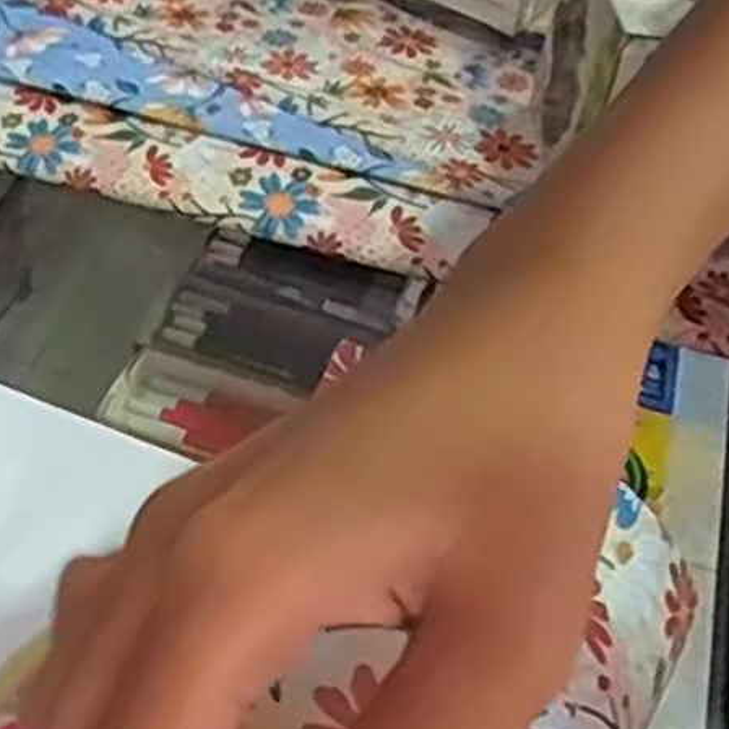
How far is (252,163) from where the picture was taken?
0.447 metres

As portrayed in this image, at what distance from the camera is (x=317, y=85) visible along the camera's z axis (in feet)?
1.567

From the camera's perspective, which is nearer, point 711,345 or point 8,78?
point 711,345

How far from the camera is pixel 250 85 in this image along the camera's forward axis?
470mm

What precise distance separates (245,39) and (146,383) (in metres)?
0.238

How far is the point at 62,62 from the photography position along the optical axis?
0.469 metres

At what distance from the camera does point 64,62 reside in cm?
47.0

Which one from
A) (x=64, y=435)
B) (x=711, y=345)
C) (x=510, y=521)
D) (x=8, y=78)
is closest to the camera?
(x=510, y=521)

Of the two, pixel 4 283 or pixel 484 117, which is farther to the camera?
pixel 4 283

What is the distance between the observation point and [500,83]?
0.495 metres

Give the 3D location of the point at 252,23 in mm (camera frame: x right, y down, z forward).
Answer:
(-55, -168, 514)

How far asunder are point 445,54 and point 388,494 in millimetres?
383

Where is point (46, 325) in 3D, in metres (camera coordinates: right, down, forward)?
(-0.532, -0.065, 1.726)

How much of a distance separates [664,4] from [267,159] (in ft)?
0.540

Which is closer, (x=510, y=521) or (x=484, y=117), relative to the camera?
(x=510, y=521)

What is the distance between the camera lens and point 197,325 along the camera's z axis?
26.77 inches

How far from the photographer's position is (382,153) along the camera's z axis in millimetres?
447

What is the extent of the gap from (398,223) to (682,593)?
20.0 cm

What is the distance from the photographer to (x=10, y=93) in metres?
0.465

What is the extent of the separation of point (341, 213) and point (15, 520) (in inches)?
6.98

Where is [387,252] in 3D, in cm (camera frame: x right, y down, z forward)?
(0.8, -4.5, 42.8)

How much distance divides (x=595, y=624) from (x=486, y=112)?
11.10 inches

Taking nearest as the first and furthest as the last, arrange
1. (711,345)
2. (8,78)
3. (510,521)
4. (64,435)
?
1. (510,521)
2. (64,435)
3. (711,345)
4. (8,78)
